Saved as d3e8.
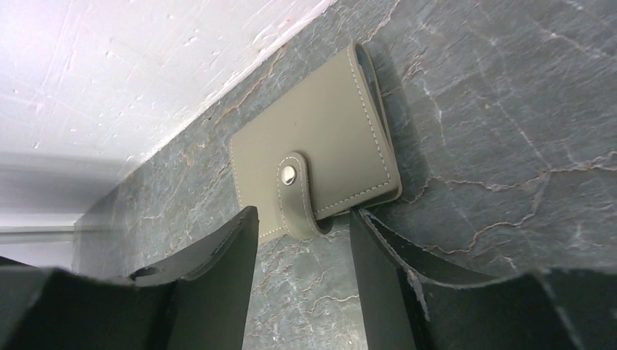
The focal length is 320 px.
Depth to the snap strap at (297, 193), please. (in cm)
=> 15.3 cm.
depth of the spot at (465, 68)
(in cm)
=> 12.7 cm.
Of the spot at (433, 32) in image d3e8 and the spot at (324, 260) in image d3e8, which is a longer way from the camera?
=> The spot at (324, 260) in image d3e8.
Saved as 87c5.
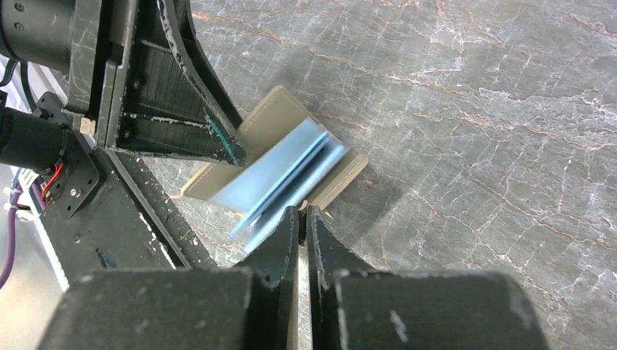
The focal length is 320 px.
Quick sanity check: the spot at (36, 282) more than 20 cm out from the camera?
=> Yes.
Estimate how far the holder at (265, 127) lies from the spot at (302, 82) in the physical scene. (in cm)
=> 8.8 cm.
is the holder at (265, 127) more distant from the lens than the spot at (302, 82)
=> No.
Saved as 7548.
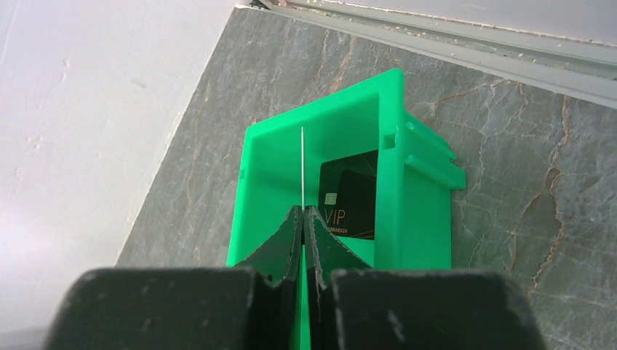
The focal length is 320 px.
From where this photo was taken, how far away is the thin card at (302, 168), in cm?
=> 21.4 cm.
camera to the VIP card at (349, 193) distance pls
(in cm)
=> 21.6 cm.
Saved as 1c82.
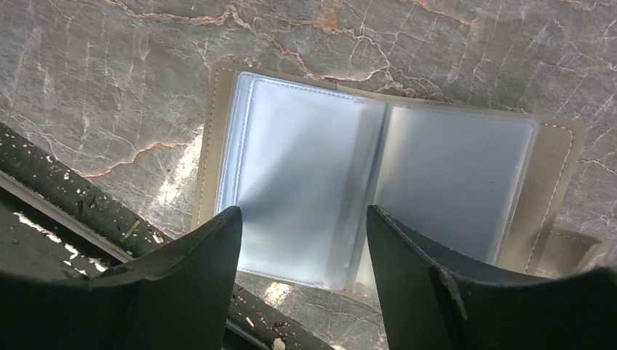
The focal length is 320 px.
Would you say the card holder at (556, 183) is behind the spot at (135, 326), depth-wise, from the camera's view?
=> Yes.
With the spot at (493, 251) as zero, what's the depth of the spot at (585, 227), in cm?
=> 2.9 cm.
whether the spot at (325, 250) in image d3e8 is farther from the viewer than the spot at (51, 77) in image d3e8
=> No.
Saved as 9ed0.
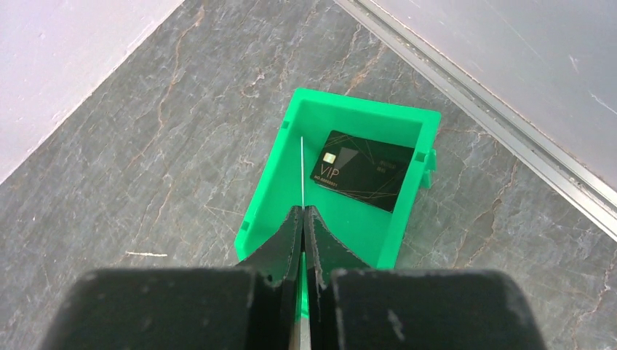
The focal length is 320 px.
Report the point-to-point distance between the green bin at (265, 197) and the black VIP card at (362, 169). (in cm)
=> 9.5 cm.
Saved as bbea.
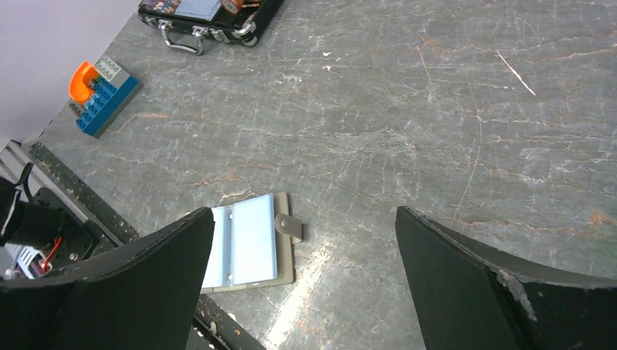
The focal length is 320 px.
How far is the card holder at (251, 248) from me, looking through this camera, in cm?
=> 35.3 cm.
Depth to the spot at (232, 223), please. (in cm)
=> 37.9 cm.
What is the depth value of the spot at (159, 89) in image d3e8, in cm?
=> 24.9 cm.
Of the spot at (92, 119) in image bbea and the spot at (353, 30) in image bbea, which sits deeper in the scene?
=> The spot at (92, 119) in image bbea.
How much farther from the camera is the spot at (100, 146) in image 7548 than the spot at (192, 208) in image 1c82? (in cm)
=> 34.5 cm.
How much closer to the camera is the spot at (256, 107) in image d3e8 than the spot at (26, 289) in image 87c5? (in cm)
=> 13.3 cm.
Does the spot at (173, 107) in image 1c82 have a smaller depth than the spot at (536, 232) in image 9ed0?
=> Yes.
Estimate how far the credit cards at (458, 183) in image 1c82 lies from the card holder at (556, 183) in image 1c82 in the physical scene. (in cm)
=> 6.8 cm.
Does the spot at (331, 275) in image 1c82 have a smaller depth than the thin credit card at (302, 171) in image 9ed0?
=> Yes.
